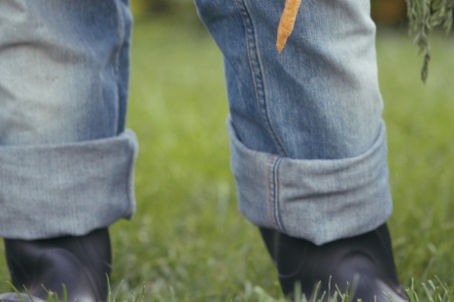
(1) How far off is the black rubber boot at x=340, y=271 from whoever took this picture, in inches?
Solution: About 65.9 in
